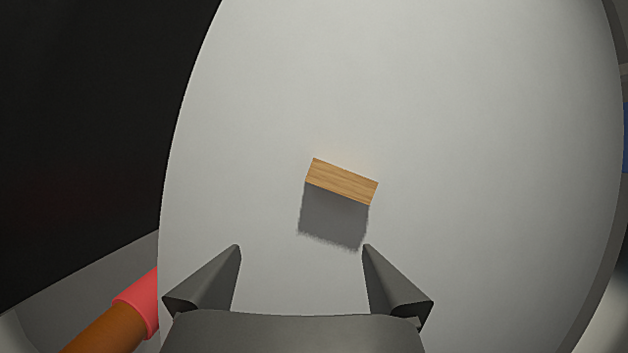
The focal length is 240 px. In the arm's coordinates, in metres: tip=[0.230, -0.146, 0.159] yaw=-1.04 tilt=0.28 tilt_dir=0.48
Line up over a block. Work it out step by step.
Block: pixel (340, 181)
Where the gripper would land: (305, 208)
Offset right in the picture ≈ 0.036 m
Offset up in the picture ≈ 0.032 m
Picture right, in the arm's axes = (cos(yaw), sin(yaw)) = (cos(-1.04), sin(-1.04)) = (0.506, -0.862)
Picture up, in the arm's axes = (-sin(yaw), cos(yaw)) = (0.862, 0.506)
Move = offset right × picture right + offset up × picture up = 0.036 × (0.506, -0.862) + 0.032 × (0.862, 0.506) = (0.046, -0.015) m
Target = tip + move = (0.230, -0.146) + (0.046, -0.015) = (0.276, -0.161) m
Length of the move = √(0.046² + (-0.015)²) = 0.048 m
Lined up before the move (within 0.02 m)? 0.048 ≥ 0.02, so no
